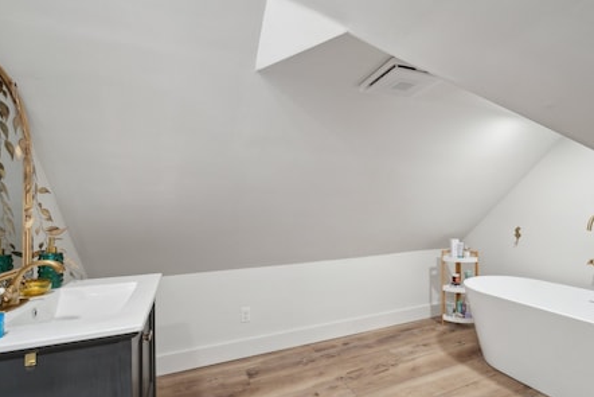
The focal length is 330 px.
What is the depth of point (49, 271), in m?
1.544
